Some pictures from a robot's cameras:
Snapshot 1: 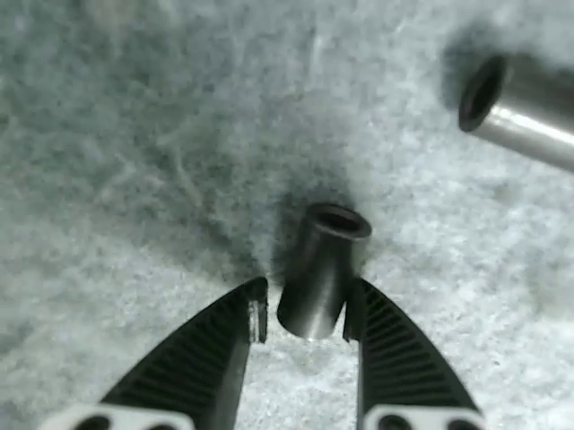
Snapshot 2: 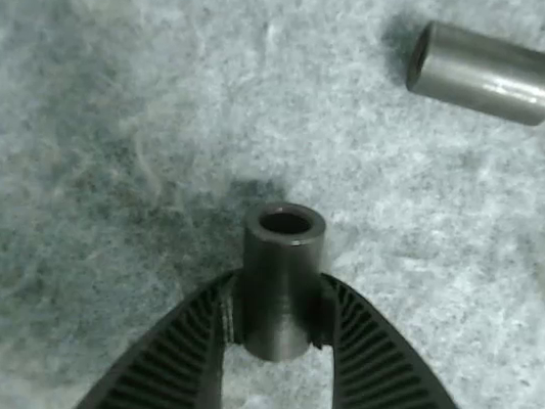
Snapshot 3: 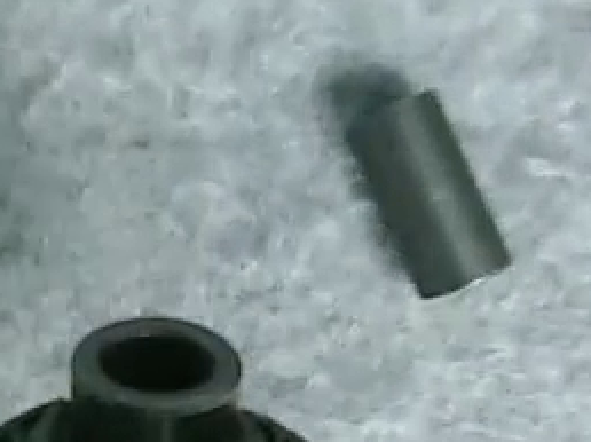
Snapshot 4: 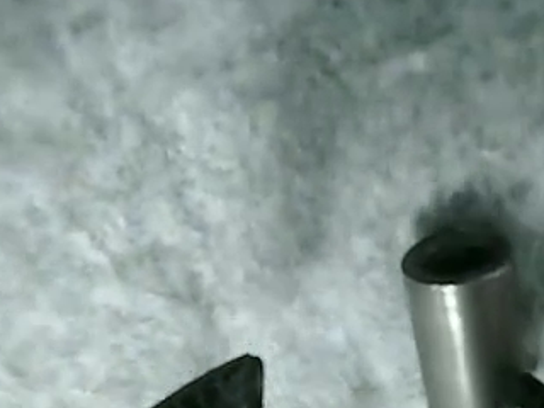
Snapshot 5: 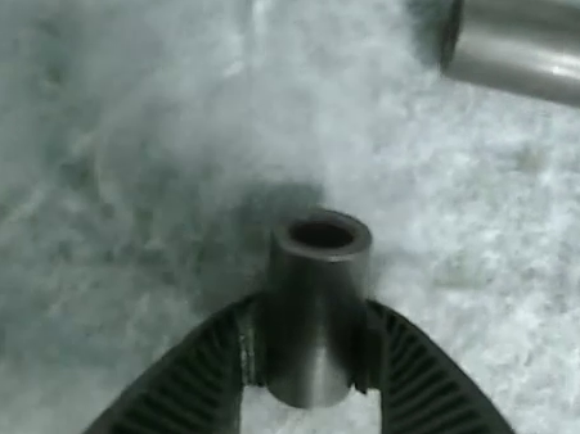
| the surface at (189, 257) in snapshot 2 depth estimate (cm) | 12.1 |
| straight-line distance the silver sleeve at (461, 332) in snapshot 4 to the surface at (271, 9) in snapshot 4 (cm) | 6.0 |
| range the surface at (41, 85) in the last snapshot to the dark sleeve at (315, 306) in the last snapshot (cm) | 7.1 |
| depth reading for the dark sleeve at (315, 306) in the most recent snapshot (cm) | 9.9 |
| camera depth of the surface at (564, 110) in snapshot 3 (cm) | 19.4 |
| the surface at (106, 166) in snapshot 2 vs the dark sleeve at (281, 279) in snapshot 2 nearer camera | dark sleeve at (281, 279) in snapshot 2 |
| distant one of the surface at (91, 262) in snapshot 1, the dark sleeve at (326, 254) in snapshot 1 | surface at (91, 262) in snapshot 1 |
